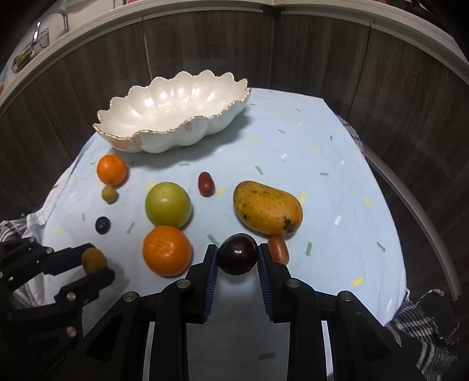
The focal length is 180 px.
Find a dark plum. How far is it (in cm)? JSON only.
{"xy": [237, 253], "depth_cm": 10.6}
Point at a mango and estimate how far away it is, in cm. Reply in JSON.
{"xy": [267, 207], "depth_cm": 15.7}
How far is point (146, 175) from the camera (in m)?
0.229
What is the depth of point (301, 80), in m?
0.465
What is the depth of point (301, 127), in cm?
30.3
